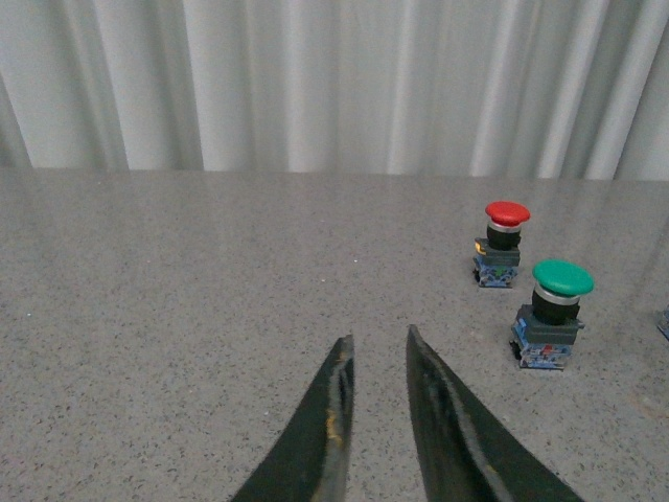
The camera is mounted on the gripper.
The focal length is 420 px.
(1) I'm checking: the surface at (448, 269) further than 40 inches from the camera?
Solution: no
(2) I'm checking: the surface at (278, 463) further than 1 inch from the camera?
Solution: yes
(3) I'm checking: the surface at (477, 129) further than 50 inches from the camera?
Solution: no
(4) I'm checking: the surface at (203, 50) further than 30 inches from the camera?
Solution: no
